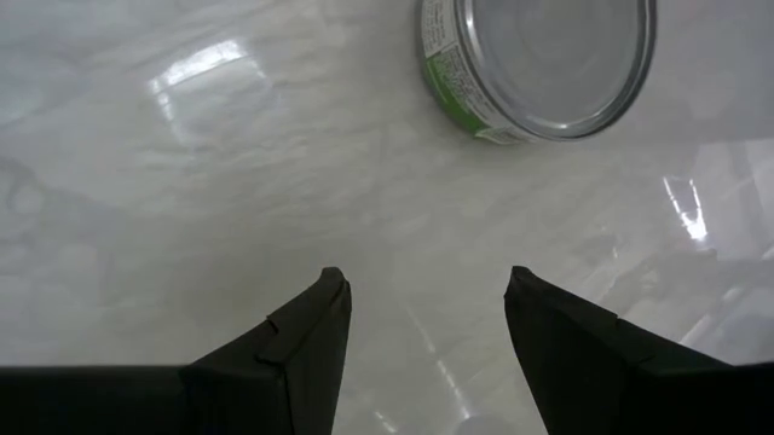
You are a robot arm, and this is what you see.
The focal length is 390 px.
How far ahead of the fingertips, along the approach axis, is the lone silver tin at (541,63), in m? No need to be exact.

Approx. 0.05 metres

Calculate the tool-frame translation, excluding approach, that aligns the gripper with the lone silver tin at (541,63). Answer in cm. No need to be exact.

Right: 4 centimetres, then up: 6 centimetres

